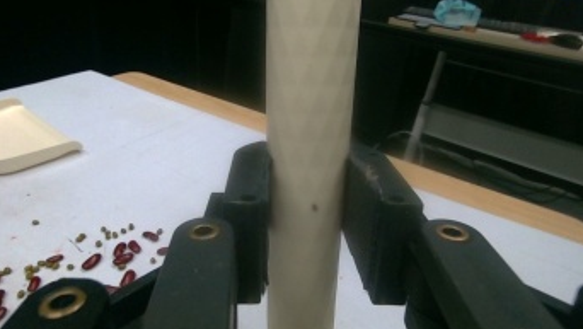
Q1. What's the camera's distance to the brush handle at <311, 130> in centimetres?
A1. 9

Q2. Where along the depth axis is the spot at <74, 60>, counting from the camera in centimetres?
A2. 120

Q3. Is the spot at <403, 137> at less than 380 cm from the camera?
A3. yep

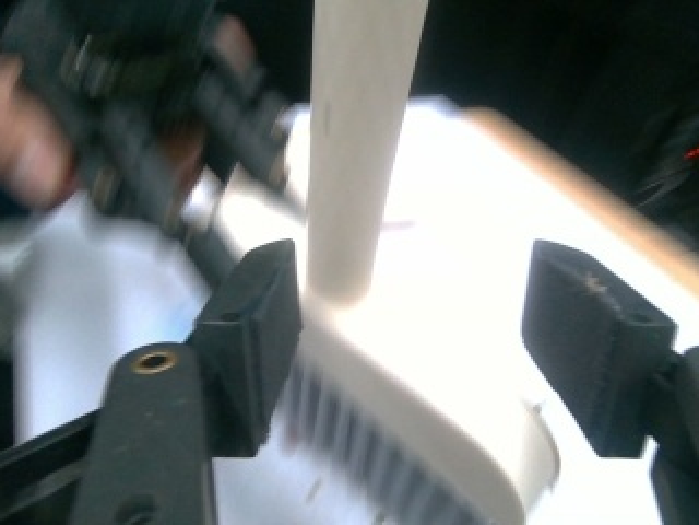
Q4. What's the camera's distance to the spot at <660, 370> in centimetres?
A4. 7

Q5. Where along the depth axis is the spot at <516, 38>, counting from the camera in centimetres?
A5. 143

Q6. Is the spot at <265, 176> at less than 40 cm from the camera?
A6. yep

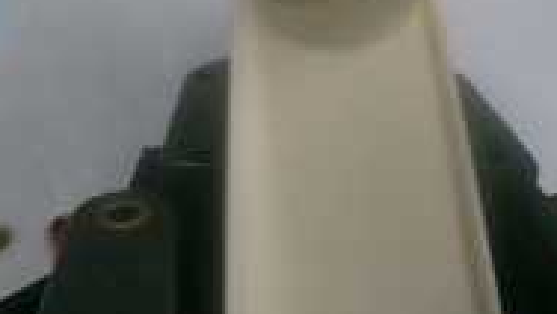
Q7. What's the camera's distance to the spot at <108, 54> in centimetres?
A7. 16

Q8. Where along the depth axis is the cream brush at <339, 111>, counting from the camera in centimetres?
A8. 9

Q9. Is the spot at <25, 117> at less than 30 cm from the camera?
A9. yep

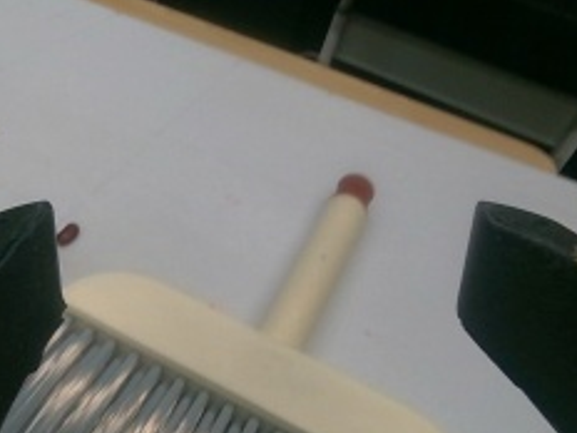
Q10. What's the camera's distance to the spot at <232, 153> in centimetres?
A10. 34

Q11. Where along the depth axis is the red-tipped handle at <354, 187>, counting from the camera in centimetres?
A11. 33

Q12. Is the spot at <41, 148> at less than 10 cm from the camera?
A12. nope

